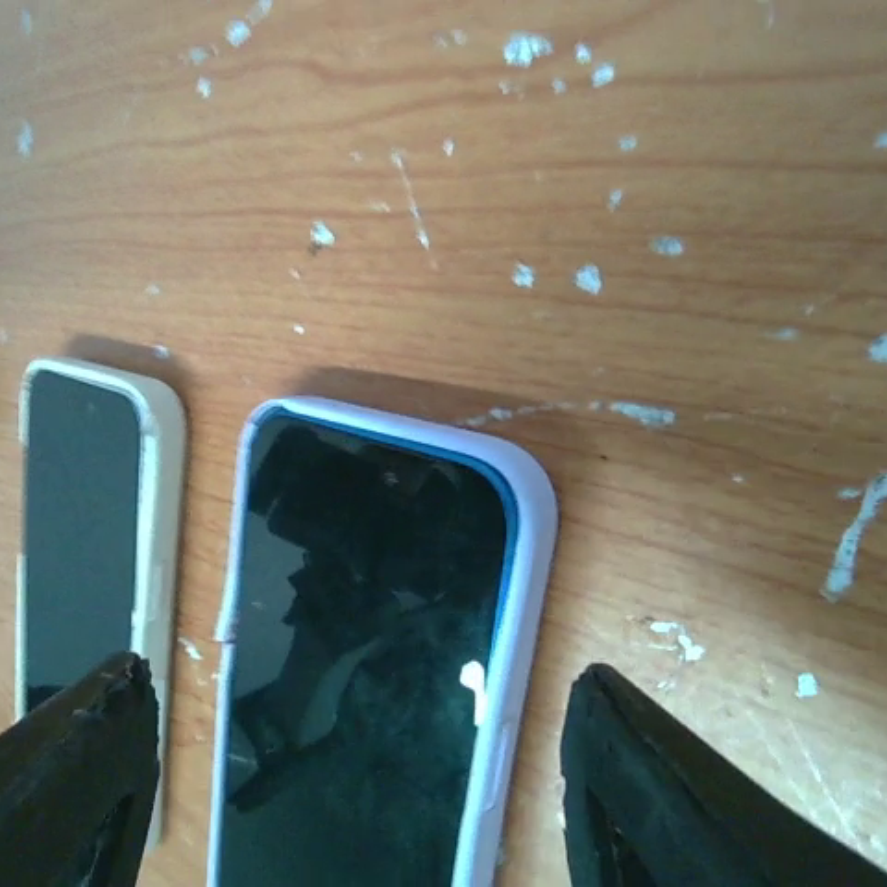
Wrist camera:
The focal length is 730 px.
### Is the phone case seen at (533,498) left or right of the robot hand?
right

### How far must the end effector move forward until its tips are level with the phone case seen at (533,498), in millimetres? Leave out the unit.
34

